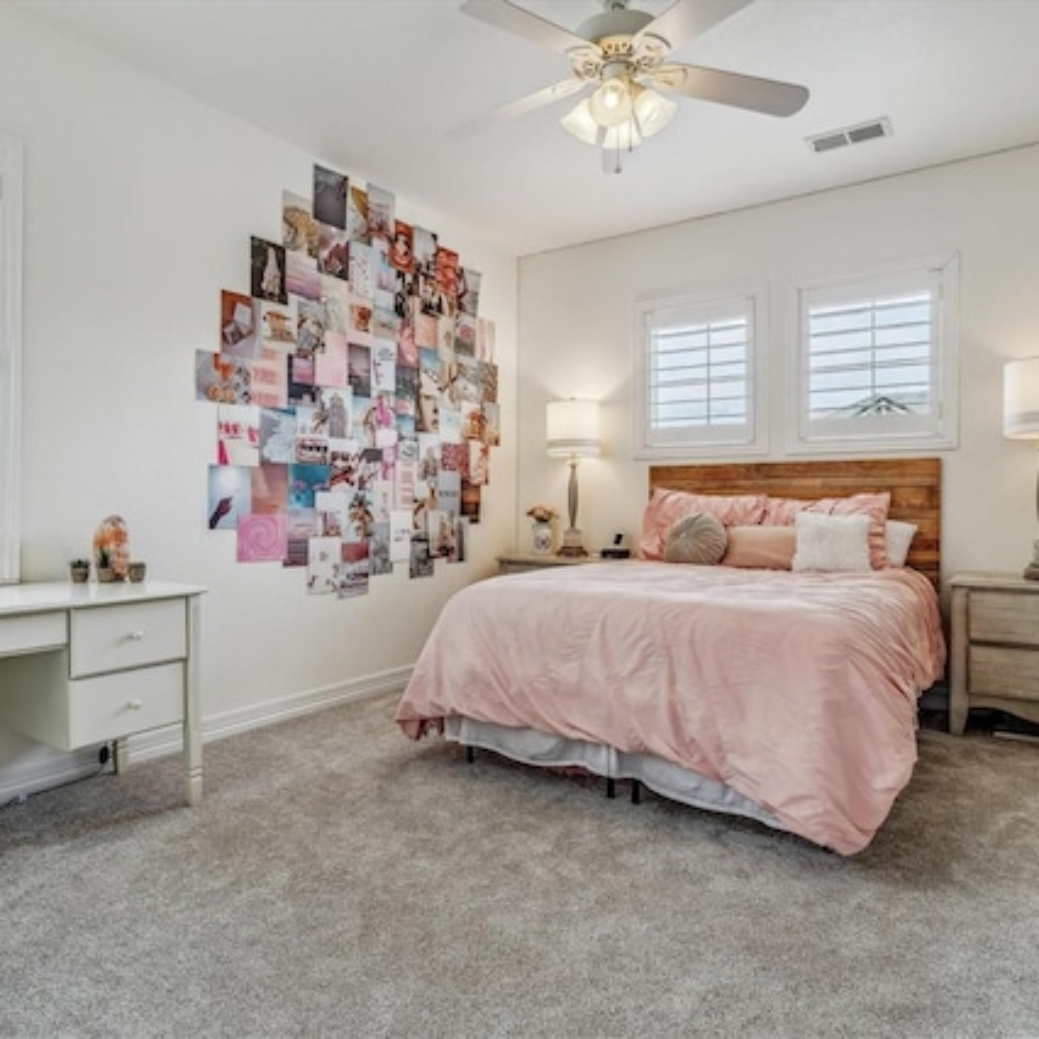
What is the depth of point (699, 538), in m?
3.90
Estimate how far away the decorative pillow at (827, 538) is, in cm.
355.7
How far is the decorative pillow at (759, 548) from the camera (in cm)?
377.5
